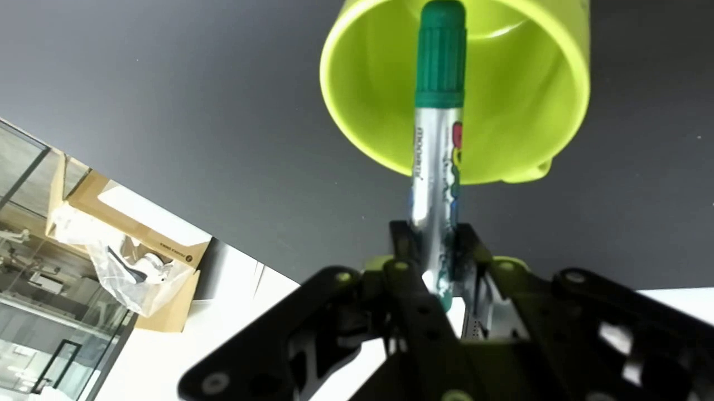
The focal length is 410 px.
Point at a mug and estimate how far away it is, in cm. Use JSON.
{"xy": [526, 85], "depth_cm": 17.8}
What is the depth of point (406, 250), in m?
0.142
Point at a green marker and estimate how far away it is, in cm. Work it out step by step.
Location: (442, 29)
Edges: (414, 153), (460, 155)
Size in pixels = √((460 - 414)² + (155 - 153)²) = 46 px
Physical size ≈ 1.7 cm
Distance = focal length × physical size / size in pixels = 410 × 1.7 / 46 = 15.2 cm
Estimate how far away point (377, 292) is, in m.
0.122
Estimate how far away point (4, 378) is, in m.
3.653
